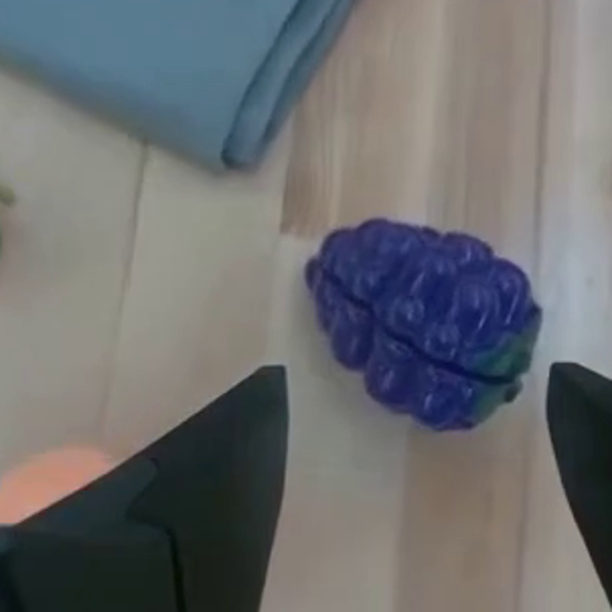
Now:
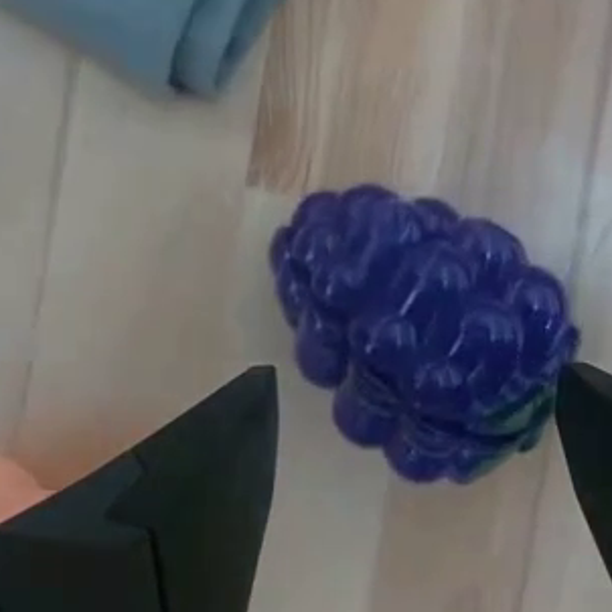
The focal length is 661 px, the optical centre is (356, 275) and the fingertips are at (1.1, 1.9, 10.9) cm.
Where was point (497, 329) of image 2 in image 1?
[480, 296]
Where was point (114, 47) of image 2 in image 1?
[178, 134]
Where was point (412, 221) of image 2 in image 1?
[412, 235]
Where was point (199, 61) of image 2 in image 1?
[244, 142]
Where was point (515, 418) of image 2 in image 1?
[500, 362]
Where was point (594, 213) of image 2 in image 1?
[545, 244]
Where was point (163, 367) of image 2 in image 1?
[217, 375]
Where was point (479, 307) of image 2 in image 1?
[467, 283]
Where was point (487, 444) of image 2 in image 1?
[483, 382]
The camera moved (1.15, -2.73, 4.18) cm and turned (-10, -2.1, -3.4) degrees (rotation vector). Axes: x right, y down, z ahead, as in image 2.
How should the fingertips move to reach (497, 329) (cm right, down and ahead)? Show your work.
Same point in image 1: (480, 296)
Lens distortion: small
With the camera's turn undone = (480, 296) rotated by (10, 2.1, 3.4) degrees = (508, 188)
Parallax in y = 188 - 329 = -141 px
Pixels from centre = 188 - 275 = -87 px
Depth = (focal length * move down - pixels from centre * move ahead) / parallax = (661 * (-2.73) - (-87) * 4.18) / (-141) = (-1804.53 - (-363.66)) / (-141) = -1440.87 / (-141) = 10.2 cm
Right of the camera = (x - centre x) * depth / focal length = (497 - 356) * 10.2 / 661 = 2.2 cm
Down from the camera = (y - centre y) * depth / focal length = (329 - 275) * 10.2 / 661 = 0.8 cm
From the fingertips = (right, down, depth) - fingertips = (2.2, 0.8, 10.2) - (1.1, 1.9, 10.9) = (1.1, -1.1, -0.7) cm
Between the fingers? maybe
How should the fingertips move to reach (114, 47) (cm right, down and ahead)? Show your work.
Same point in image 1: (178, 134)
Lens distortion: small
With the camera's turn undone = (178, 134) rotated by (10, 2.1, 3.4) degrees = (207, -1)
Parallax in x = 207 - 114 = 93 px
Pixels from centre = 207 - 356 = -149 px
Depth = (focal length * move right - pixels from centre * move ahead) / parallax = (661 * 1.15 - (-149) * 4.18) / 93 = (760.15 - (-622.82)) / 93 = 1382.97 / 93 = 14.9 cm
Right of the camera = (x - centre x) * depth / focal length = (114 - 356) * 14.9 / 661 = -5.5 cm
Down from the camera = (y - centre y) * depth / focal length = (47 - 275) * 14.9 / 661 = -5.1 cm
From the fingertips = (right, down, depth) - fingertips = (-5.5, -5.1, 14.9) - (1.1, 1.9, 10.9) = (-6.6, -7.0, 4.0) cm
Between the fingers? no
